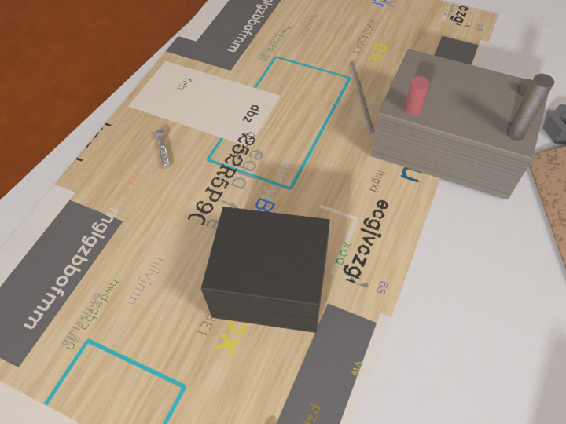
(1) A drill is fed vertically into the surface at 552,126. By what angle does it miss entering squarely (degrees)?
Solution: 90°
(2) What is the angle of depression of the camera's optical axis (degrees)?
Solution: 57°
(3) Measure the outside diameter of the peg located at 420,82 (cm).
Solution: 1.1 centimeters
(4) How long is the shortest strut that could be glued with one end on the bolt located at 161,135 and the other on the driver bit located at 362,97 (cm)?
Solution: 14.2 centimeters
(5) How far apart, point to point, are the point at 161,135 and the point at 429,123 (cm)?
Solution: 18.4 centimeters
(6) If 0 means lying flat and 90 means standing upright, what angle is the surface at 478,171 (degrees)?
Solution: 90°
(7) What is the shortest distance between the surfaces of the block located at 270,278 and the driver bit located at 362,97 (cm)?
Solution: 10.3 centimeters
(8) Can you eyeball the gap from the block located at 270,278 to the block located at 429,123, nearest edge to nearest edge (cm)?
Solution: 8.4 centimeters
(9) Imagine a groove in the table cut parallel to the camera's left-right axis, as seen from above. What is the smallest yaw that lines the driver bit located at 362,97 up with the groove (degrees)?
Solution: 83°
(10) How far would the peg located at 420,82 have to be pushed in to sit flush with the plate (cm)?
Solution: 2.2 centimeters
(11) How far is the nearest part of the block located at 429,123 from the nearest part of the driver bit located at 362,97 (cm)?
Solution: 0.4 centimeters
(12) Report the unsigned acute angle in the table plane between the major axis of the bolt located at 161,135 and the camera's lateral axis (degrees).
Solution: 74°
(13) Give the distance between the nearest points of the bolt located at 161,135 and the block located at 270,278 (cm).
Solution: 7.4 centimeters
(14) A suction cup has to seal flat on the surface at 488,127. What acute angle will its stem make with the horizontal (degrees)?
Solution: 90°
